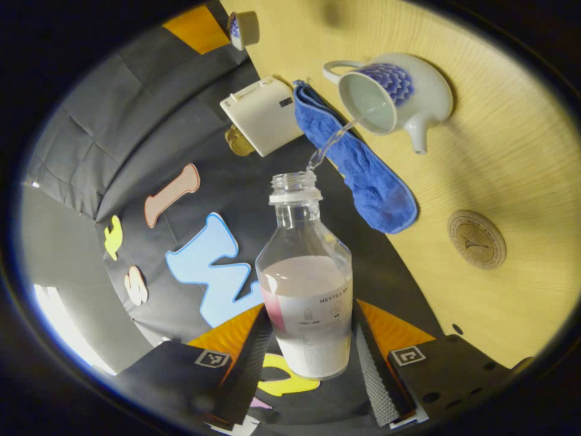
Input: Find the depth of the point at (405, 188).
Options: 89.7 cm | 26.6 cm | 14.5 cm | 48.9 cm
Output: 26.6 cm
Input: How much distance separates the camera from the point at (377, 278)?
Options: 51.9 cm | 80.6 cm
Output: 51.9 cm
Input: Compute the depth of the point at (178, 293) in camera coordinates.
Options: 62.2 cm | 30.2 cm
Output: 62.2 cm
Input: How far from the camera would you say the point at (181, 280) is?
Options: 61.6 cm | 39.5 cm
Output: 61.6 cm
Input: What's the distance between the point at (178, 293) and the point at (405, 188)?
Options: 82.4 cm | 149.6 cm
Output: 82.4 cm
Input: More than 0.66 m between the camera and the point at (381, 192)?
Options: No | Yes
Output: No
